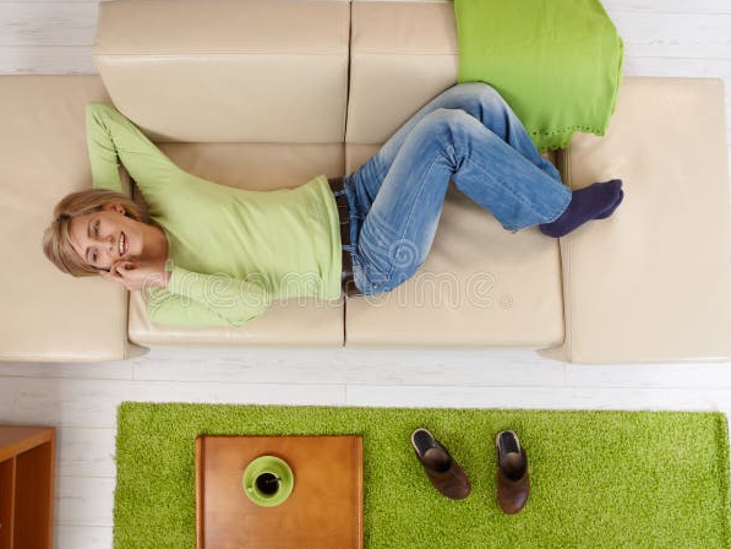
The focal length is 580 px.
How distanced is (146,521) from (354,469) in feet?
2.56

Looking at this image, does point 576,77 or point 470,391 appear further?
point 470,391

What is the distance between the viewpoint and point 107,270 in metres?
1.51

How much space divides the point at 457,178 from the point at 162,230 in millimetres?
828

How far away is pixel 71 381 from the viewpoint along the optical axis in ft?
6.87

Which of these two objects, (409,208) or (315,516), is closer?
(409,208)

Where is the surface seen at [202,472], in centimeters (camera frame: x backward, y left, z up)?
(-196, 55, -67)

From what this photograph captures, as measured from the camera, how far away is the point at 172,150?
1.77 m

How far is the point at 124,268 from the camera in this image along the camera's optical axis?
1.50 meters

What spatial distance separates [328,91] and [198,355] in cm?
109

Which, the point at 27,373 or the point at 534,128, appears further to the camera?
the point at 27,373

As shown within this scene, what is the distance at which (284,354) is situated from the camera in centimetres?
214

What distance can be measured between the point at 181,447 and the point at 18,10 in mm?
1795

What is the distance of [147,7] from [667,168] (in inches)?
58.8

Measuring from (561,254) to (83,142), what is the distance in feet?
4.69

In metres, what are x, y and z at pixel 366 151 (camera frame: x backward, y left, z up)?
(-1.84, 0.00, 0.39)

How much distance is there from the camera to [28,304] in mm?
1603

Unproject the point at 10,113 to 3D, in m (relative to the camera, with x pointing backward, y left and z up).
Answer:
(-1.62, 1.03, 0.47)

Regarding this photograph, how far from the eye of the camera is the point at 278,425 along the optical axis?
2079mm

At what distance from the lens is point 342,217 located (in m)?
1.74

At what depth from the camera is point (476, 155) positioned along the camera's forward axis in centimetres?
152
